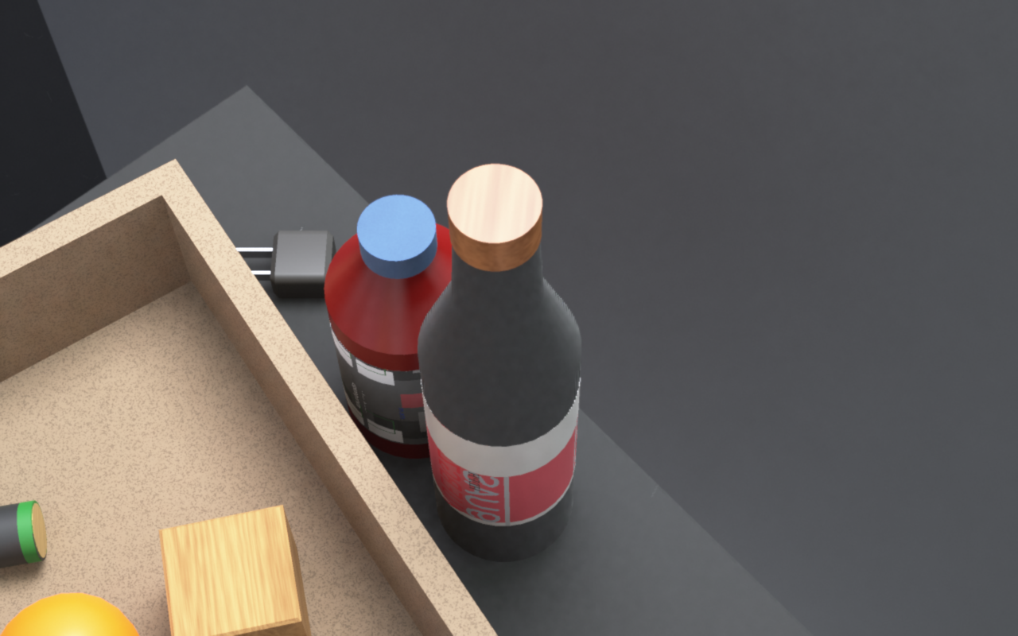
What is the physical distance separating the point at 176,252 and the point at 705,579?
0.916 ft

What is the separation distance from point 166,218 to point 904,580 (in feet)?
3.150

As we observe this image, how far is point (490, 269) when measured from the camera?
525mm

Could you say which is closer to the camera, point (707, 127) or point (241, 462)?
point (241, 462)

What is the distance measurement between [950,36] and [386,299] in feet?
4.320

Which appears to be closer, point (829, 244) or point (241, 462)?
point (241, 462)

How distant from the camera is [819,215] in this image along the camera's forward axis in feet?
5.533

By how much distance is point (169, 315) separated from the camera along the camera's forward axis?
0.764 metres

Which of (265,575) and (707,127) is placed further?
(707,127)

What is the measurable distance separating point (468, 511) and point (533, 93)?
1.150 metres

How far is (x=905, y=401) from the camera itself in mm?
1578

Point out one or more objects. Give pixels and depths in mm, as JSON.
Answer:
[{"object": "bottle", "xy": [387, 318], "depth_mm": 639}]

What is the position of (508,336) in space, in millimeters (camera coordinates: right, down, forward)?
(0, 6, 560)

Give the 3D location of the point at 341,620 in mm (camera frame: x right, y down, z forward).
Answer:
(-70, 127, 689)

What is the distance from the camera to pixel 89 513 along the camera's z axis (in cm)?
71.4

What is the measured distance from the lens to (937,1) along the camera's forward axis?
182.7 cm

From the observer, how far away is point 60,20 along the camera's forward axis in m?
1.827

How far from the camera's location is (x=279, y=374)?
0.669 meters
